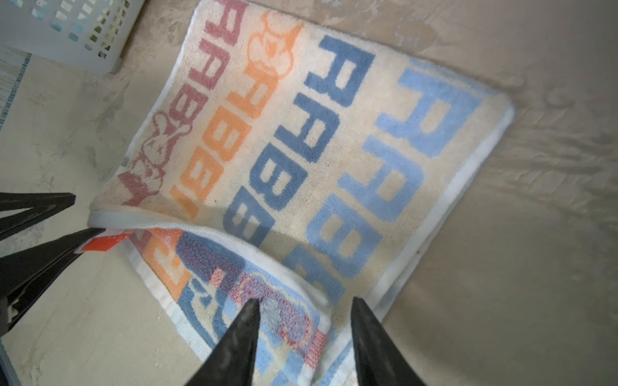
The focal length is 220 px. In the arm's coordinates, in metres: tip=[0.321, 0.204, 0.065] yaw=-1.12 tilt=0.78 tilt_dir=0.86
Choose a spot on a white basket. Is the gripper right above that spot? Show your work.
White basket: at (76, 32)
Where the gripper would land: (331, 292)
Error right in the image: about -0.250 m
Error up in the image: about 0.232 m
Image right, in the arm's axes = (cos(yaw), sin(yaw)) = (cos(-1.12), sin(-1.12)) = (0.436, -0.900)
Image up, in the arm's axes = (-sin(yaw), cos(yaw)) = (0.900, 0.436)
Move = error right * image right + error up * image up = -0.250 * (0.436, -0.900) + 0.232 * (0.900, 0.436) = (0.100, 0.326) m
Target = tip + move = (0.321, 0.204) + (0.100, 0.326) = (0.421, 0.530) m
Distance to move = sqrt(0.100^2 + 0.326^2) = 0.341 m
Lined up (within 0.02 m)? 0.341 >= 0.02, so no
